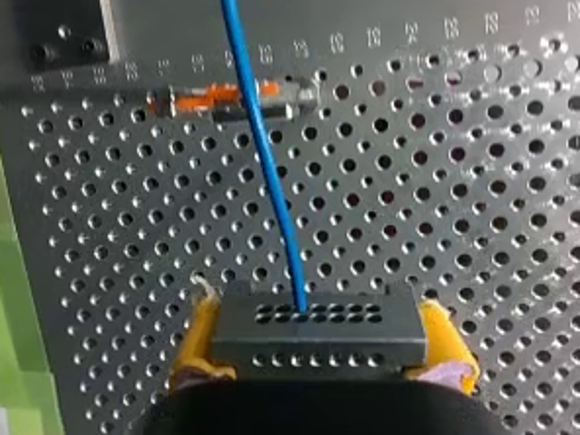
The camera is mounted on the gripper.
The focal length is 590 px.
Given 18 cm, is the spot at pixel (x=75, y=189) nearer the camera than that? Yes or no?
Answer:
no
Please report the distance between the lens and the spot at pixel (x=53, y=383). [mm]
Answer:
Depth: 402 mm.
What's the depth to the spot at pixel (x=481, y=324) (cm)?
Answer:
Its depth is about 33.8 cm.
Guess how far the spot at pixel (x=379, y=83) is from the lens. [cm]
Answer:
It's roughly 32.3 cm from the lens.
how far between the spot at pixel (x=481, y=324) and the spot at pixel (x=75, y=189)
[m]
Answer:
I get 0.257 m.
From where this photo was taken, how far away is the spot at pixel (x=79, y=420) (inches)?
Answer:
I'd estimate 15.9 in.
